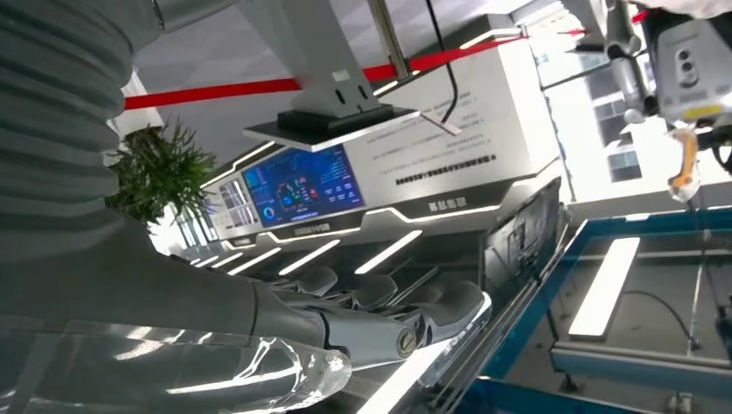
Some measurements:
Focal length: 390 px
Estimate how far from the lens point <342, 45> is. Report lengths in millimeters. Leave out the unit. 1229
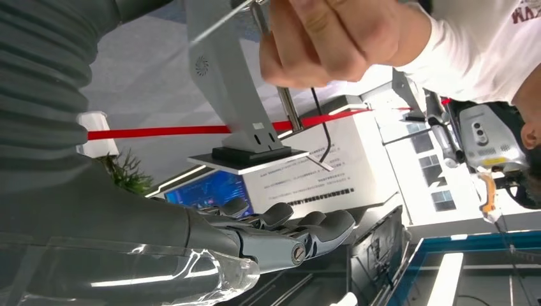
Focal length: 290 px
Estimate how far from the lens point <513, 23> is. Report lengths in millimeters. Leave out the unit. 620
